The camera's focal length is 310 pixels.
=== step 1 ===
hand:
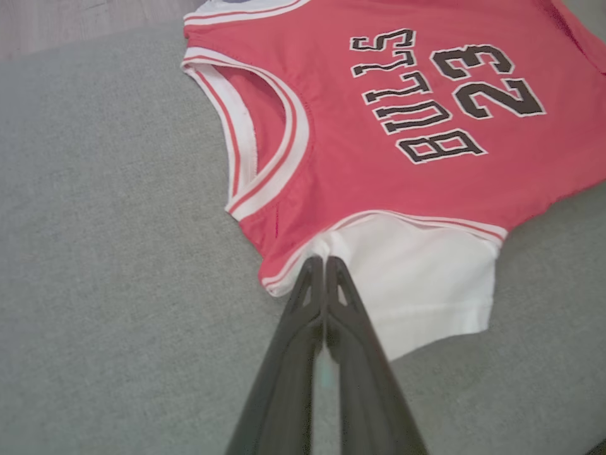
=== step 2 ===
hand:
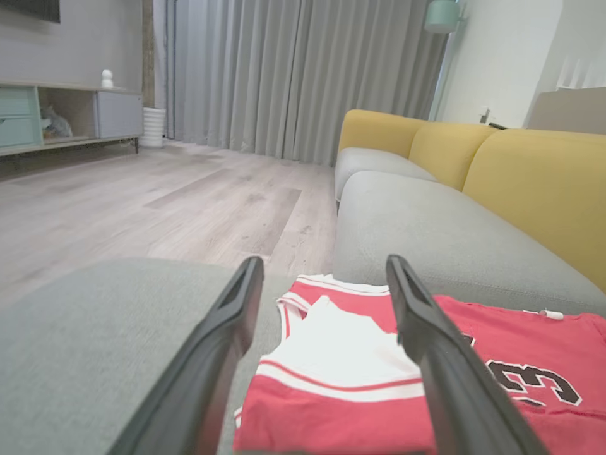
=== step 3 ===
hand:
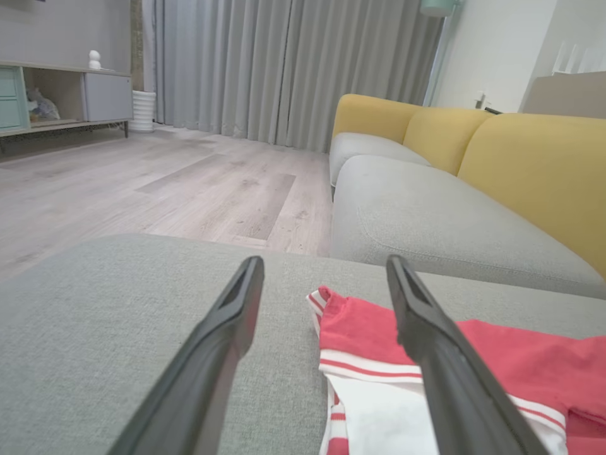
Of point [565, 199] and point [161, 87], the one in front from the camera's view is point [565, 199].
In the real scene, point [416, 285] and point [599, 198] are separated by 95.0 cm, point to point.
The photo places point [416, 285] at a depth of 8.9 cm.
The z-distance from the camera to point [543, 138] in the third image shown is 97.1 cm.
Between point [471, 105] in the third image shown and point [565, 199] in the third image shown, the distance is 164.7 cm.
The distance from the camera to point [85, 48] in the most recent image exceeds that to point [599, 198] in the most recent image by 171.8 cm.
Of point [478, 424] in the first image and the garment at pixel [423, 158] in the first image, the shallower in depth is point [478, 424] in the first image.
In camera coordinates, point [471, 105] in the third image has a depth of 217.1 cm.
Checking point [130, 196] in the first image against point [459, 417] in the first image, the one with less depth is point [459, 417] in the first image.
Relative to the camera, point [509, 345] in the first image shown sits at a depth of 19.2 cm.
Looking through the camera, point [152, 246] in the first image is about 20.4 cm away.
